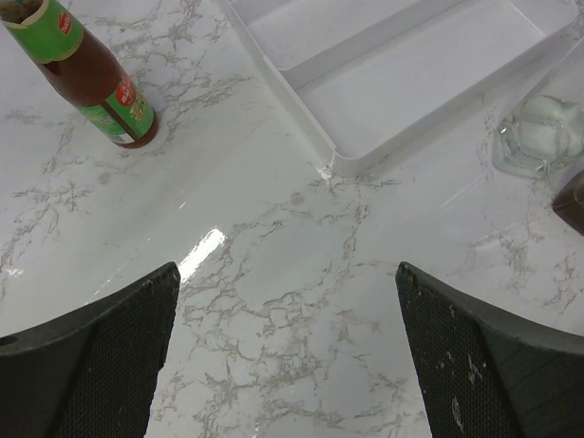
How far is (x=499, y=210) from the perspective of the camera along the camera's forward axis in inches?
13.37

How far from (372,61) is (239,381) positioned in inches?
13.15

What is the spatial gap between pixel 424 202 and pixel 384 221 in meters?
0.043

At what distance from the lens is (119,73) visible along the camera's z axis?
0.299 metres

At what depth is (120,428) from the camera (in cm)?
9.8

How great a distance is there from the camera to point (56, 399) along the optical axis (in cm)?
7.2

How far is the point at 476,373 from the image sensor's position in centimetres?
8.5

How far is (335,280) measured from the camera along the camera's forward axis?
0.331 meters

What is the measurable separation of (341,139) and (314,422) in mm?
254

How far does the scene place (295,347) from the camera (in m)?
0.318

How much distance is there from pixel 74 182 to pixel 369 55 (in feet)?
1.075

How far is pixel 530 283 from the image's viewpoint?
321 millimetres

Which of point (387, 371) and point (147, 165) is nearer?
point (387, 371)

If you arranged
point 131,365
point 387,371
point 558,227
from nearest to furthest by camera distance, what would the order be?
point 131,365
point 387,371
point 558,227

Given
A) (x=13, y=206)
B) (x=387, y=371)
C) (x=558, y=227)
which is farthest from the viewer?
(x=13, y=206)

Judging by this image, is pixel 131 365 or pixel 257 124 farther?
pixel 257 124

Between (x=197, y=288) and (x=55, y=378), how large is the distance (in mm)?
269

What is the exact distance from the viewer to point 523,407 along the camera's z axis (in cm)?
6.8

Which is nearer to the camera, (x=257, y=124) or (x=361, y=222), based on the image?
(x=361, y=222)

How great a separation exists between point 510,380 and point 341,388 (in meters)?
0.260

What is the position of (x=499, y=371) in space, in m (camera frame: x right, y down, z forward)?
(0.043, 0.031, 0.076)

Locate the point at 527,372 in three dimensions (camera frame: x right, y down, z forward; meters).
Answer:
(0.043, 0.028, 0.067)

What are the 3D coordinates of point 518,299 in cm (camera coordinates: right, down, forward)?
(19.7, 7.0, 31.9)
